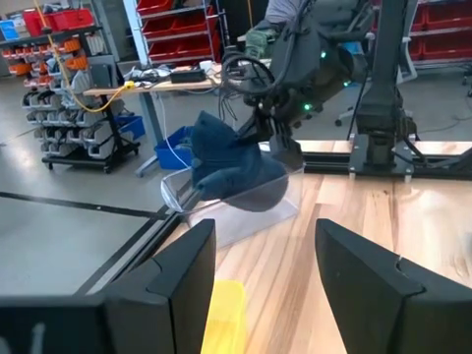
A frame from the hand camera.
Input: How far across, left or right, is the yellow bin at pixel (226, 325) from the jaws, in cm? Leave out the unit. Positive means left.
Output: +3
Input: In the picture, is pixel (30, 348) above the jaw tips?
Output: no
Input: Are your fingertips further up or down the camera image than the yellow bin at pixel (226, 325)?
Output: up
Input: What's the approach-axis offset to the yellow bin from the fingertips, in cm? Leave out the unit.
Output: 24
